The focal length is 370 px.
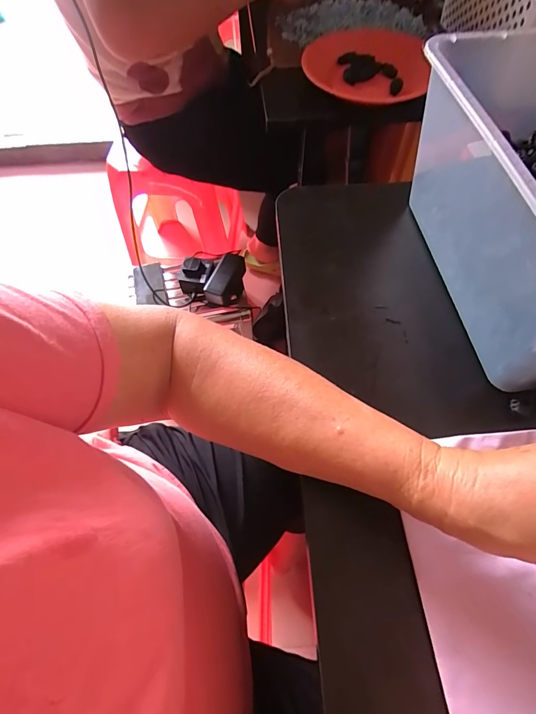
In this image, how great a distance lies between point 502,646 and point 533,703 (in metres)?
0.029

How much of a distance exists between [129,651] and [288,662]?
1.164 feet

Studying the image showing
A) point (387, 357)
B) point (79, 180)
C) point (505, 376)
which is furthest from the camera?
point (79, 180)

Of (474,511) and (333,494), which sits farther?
(333,494)

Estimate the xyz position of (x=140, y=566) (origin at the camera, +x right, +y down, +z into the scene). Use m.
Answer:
(-0.067, 0.110, 0.192)

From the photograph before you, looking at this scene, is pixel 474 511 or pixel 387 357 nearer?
pixel 474 511

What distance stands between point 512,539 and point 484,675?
11.4 centimetres

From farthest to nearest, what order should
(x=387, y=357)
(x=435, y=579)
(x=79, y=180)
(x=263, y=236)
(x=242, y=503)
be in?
1. (x=79, y=180)
2. (x=263, y=236)
3. (x=242, y=503)
4. (x=387, y=357)
5. (x=435, y=579)

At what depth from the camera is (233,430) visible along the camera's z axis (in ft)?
0.854

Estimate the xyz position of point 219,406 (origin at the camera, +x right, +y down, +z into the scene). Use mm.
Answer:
(-35, 35, 263)

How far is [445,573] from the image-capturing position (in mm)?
243

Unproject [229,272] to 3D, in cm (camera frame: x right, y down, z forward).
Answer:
(-9.2, -20.4, 88.4)

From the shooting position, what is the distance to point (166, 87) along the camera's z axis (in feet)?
2.583

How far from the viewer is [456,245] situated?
32.4cm

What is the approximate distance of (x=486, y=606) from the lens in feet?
0.776

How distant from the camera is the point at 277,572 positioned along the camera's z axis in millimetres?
829

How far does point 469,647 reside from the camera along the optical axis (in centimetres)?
22.6

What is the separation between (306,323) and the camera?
0.350 metres

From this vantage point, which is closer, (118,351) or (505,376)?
(118,351)

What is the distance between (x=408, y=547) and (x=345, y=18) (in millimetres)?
813

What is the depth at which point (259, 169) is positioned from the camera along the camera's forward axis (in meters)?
1.128

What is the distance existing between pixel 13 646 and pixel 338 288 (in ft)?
1.102

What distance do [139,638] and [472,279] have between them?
1.088 ft
